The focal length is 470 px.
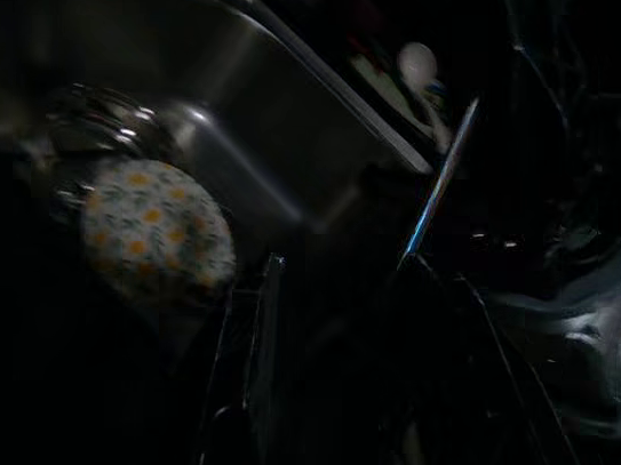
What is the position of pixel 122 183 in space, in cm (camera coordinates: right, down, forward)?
(-18.6, -4.9, 45.7)

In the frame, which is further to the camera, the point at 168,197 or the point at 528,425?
the point at 168,197

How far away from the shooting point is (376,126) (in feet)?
2.06

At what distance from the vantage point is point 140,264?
44.9 cm

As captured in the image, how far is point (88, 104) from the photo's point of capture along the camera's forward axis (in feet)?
1.62

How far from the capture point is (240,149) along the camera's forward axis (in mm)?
691

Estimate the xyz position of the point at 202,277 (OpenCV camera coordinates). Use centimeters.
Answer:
(-11.7, 4.8, 50.5)

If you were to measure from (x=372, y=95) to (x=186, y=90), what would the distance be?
0.863 ft

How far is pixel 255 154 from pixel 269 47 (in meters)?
0.15

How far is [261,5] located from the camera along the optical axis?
2.131 feet

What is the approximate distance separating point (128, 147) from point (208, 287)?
0.602 feet

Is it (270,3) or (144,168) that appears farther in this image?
(270,3)

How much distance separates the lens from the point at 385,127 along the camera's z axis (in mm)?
628

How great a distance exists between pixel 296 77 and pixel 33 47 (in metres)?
0.33

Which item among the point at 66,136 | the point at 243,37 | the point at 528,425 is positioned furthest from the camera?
the point at 243,37

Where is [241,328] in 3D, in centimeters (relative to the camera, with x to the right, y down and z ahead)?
(-1.1, 1.6, 7.8)

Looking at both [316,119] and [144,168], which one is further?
[316,119]

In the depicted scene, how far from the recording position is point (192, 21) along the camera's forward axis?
571 millimetres

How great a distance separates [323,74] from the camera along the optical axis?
0.64m

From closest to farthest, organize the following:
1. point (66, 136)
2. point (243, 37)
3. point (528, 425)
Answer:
point (528, 425) < point (66, 136) < point (243, 37)

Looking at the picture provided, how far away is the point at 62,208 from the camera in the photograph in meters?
0.43

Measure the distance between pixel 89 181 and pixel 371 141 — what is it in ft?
1.17

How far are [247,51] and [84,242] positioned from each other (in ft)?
1.20
